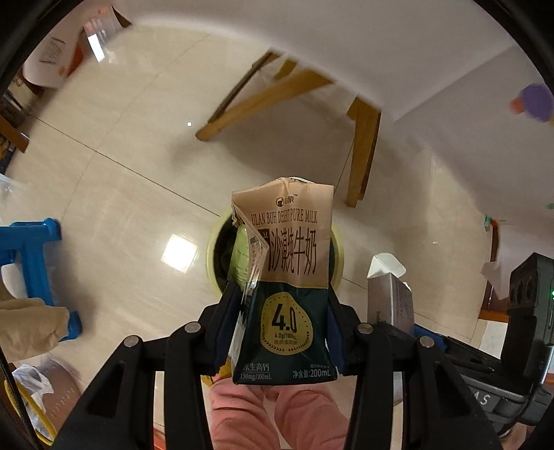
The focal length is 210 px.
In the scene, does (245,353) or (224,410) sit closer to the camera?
(245,353)

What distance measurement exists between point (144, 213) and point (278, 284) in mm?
558

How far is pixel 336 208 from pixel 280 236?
592 mm

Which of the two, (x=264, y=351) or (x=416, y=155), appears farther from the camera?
(x=416, y=155)

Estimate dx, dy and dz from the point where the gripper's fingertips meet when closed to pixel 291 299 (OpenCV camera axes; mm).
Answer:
(7, -5, -36)

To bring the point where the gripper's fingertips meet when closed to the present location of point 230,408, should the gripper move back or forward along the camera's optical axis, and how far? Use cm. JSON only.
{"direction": "forward", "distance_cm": 19.9}

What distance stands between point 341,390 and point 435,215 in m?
0.860

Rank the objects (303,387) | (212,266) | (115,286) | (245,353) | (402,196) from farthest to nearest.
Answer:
(402,196) > (115,286) > (303,387) > (212,266) > (245,353)

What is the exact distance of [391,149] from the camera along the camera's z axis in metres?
0.754

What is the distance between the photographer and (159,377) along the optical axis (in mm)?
473

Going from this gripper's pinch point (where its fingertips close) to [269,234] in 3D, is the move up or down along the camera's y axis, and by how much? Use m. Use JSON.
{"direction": "up", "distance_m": 0.035}

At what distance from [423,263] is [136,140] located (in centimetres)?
116.9

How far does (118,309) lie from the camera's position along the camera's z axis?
1.520 ft

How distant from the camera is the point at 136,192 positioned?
19.92 inches

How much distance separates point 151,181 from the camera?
20.55 inches

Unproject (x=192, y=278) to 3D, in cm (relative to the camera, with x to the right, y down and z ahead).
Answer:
(-22.4, 11.8, 53.2)

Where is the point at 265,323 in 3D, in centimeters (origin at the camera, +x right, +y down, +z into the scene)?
(-0.5, 4.0, 9.0)

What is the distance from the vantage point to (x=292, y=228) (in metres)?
0.099

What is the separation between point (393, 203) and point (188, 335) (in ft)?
2.728

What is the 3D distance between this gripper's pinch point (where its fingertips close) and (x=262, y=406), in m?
0.429

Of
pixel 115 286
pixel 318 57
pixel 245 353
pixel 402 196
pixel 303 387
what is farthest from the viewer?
pixel 402 196

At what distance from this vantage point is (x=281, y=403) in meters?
0.356

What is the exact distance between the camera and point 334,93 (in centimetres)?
71.2

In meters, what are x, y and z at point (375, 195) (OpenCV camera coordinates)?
(0.356, -0.139, 0.702)

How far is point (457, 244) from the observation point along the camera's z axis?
853 mm

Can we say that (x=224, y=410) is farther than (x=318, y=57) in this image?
Yes

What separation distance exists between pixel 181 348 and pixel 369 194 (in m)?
0.751
